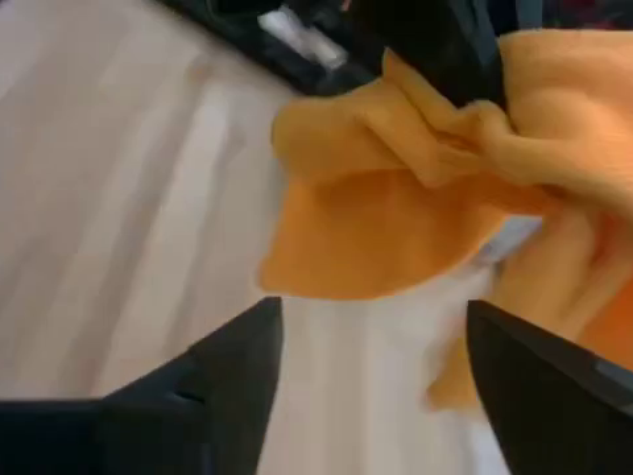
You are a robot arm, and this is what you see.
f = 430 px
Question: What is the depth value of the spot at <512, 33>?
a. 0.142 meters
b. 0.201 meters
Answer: a

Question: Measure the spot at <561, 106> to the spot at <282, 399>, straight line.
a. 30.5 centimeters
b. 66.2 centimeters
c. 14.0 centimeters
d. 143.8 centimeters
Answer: a

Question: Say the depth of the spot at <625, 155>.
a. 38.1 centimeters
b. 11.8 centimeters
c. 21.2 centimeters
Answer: b

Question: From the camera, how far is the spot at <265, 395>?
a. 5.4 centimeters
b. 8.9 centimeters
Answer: b

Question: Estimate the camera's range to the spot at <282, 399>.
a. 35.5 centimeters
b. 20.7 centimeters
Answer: a

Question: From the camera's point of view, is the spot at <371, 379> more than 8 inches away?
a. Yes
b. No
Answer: a

